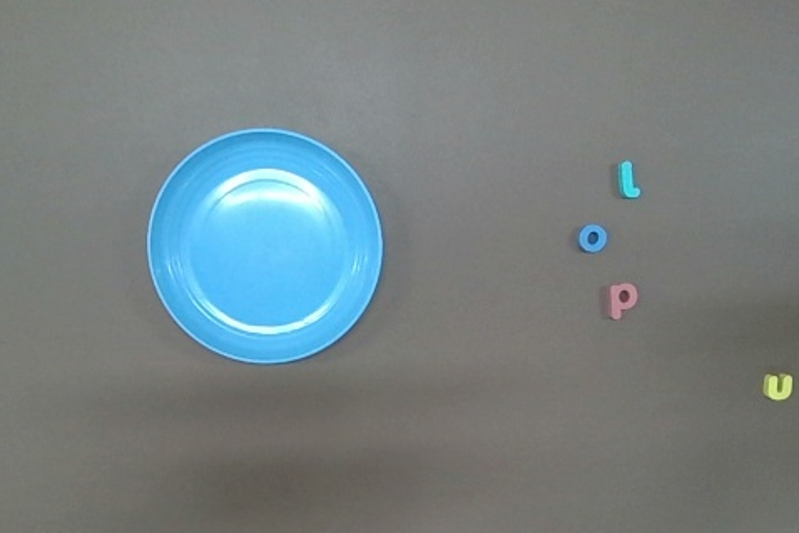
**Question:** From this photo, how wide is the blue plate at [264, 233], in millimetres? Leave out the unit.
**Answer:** 198

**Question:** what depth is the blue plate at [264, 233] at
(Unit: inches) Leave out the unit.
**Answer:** 22.1

